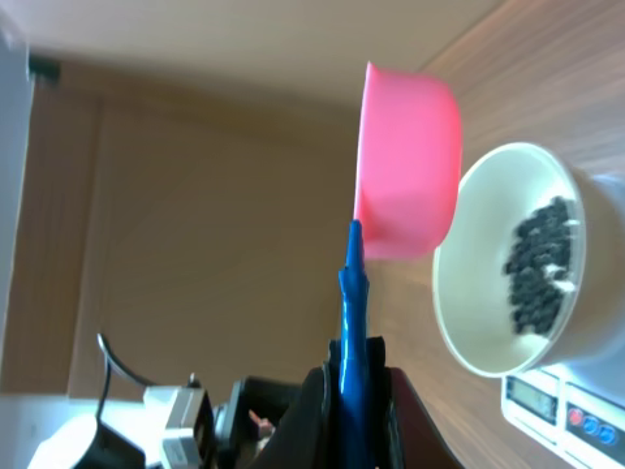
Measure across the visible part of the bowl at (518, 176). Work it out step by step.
Actual span ≈ 15.2 cm
Edges: (505, 144), (549, 364)
Apparent span = √((549 − 505)² + (364 − 144)²) = 224 px
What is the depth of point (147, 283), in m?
0.933
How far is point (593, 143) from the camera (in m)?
0.362
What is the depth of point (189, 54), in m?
0.849
